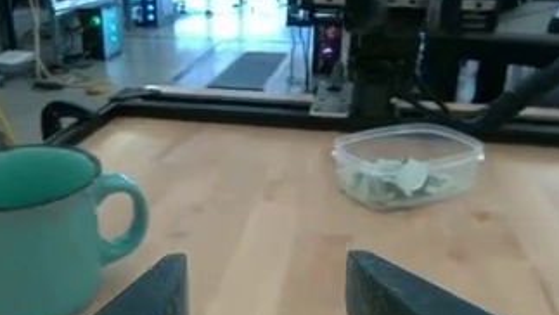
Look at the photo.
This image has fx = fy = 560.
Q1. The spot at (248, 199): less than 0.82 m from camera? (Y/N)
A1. Y

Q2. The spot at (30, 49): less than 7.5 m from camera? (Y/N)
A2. Y

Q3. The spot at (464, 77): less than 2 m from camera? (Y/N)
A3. Y

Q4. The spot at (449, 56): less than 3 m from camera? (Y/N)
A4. Y

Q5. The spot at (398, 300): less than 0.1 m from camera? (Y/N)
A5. Y

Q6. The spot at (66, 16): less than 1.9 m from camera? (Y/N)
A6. N

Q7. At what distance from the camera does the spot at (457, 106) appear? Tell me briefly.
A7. The camera is 0.85 m from the spot at (457, 106).

